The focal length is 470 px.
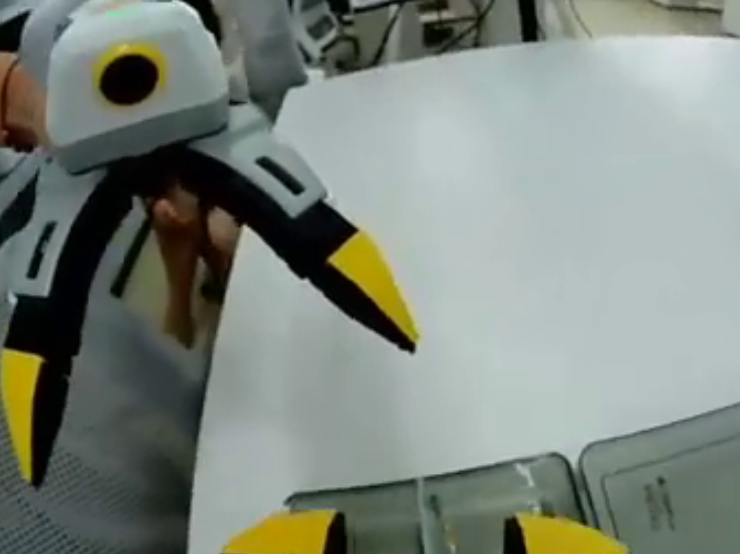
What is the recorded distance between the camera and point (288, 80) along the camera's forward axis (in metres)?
1.330

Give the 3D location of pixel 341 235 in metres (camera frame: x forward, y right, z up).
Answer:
(0.181, -0.011, 0.016)

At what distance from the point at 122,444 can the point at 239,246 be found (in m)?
0.208

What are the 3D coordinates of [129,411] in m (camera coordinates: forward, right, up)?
(0.249, -0.148, -0.078)

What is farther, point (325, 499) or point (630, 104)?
point (630, 104)

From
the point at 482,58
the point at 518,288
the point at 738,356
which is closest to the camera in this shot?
the point at 738,356

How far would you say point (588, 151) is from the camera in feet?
1.243

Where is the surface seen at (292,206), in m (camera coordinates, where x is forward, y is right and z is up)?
(0.182, -0.031, 0.028)

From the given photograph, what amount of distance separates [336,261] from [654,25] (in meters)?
4.002

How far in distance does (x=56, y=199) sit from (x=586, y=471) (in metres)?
0.231

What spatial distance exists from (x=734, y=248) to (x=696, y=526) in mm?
217

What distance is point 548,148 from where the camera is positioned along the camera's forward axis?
1.295 ft

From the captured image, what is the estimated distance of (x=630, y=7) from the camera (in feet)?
10.701

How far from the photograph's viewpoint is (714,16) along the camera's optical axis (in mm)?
2969

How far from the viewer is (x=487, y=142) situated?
42.4 centimetres

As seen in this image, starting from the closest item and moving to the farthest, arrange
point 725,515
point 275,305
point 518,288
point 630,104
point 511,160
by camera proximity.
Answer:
point 725,515 → point 518,288 → point 275,305 → point 511,160 → point 630,104

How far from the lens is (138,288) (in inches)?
70.00

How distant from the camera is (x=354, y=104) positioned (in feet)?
1.864

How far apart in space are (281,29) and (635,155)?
124.7 cm

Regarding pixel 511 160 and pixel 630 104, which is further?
pixel 630 104

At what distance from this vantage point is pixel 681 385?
20.5 centimetres

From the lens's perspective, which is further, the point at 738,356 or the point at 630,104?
the point at 630,104

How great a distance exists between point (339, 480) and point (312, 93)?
56.1cm
